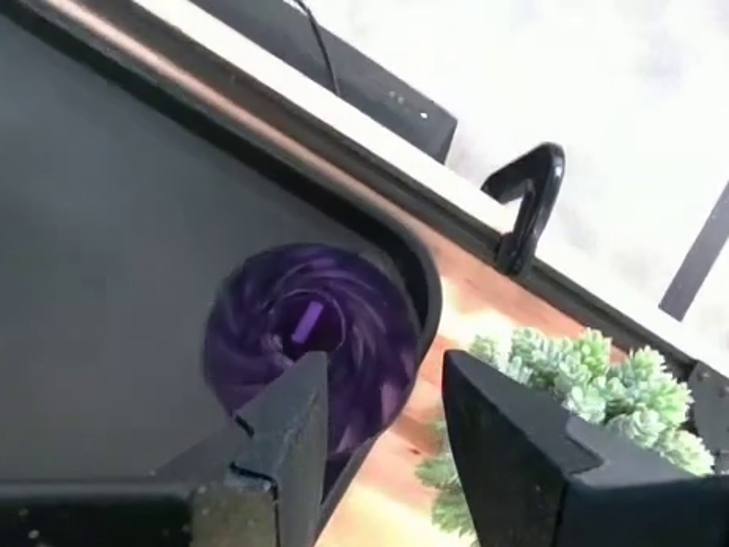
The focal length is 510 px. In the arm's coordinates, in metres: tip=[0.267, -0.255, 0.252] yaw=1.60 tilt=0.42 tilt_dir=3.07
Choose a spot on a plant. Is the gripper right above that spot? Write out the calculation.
Plant: pixel (624, 395)
Where the gripper would land: (357, 342)
Offset right in the image ≈ 0.142 m
Offset up in the image ≈ -0.029 m
Image right, in the arm's axes = (cos(yaw), sin(yaw)) = (cos(1.60), sin(1.60)) = (-0.029, 1.000)
Image up, in the arm's axes = (-sin(yaw), cos(yaw)) = (-1.000, -0.029)
Move = offset right × image right + offset up × image up = 0.142 × (-0.029, 1.000) + (-0.029) × (-1.000, -0.029) = (0.025, 0.143) m
Goal = tip + move = (0.267, -0.255) + (0.025, 0.143) = (0.292, -0.112) m
Length of the move = √(0.025² + 0.143²) = 0.145 m
Lined up (within 0.02 m)? 0.145 ≥ 0.02, so no
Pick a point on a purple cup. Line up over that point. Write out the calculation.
Purple cup: pixel (307, 299)
Where the gripper would land: (357, 342)
Offset right in the image ≈ -0.022 m
Offset up in the image ≈ 0.019 m
Image right, in the arm's axes = (cos(yaw), sin(yaw)) = (cos(1.60), sin(1.60)) = (-0.029, 1.000)
Image up, in the arm's axes = (-sin(yaw), cos(yaw)) = (-1.000, -0.029)
Move = offset right × image right + offset up × image up = -0.022 × (-0.029, 1.000) + 0.019 × (-1.000, -0.029) = (-0.018, -0.023) m
Goal = tip + move = (0.267, -0.255) + (-0.018, -0.023) = (0.249, -0.278) m
Length of the move = √((-0.018)² + (-0.023)²) = 0.029 m
Lined up to begin with (within 0.02 m)? 0.029 ≥ 0.02, so no
